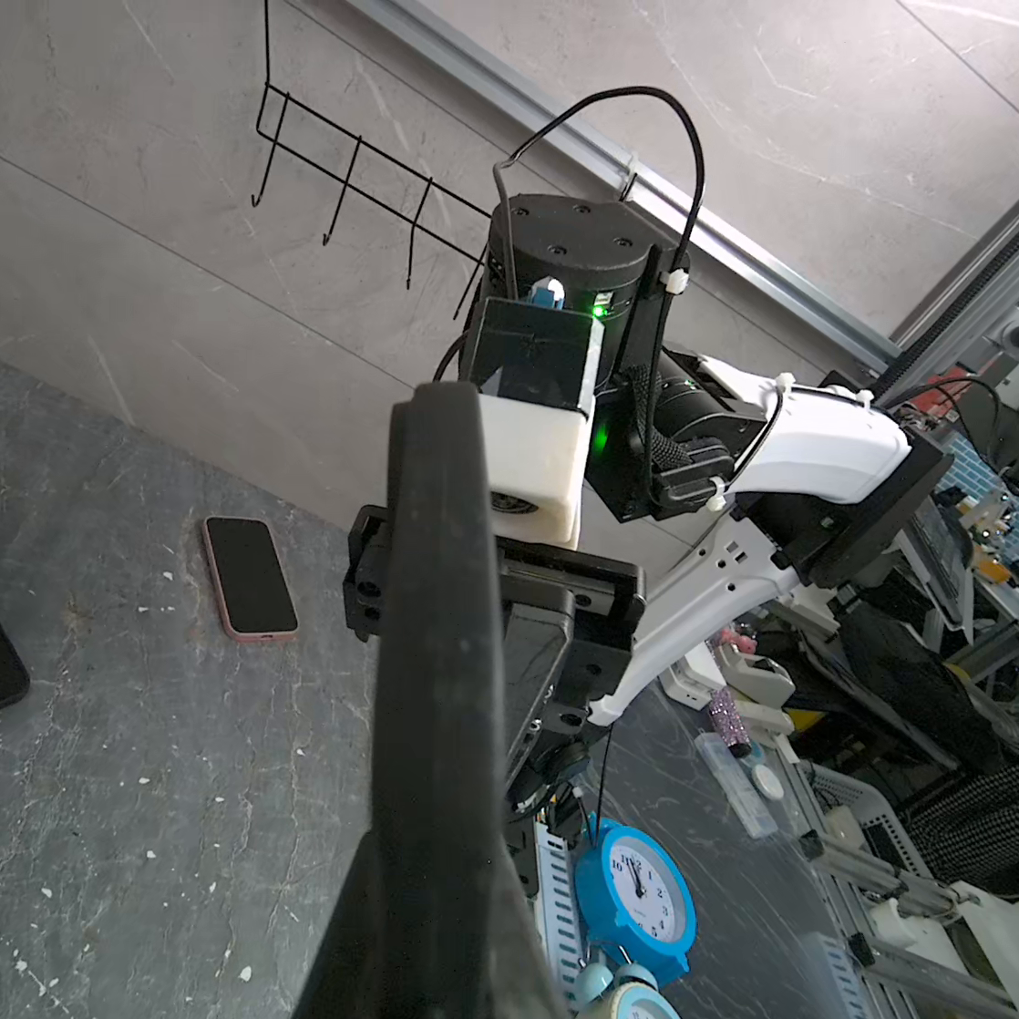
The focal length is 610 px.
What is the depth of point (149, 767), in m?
0.462
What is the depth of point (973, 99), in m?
0.556
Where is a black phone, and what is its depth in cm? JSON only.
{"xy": [252, 594], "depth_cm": 62.2}
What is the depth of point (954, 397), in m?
0.687
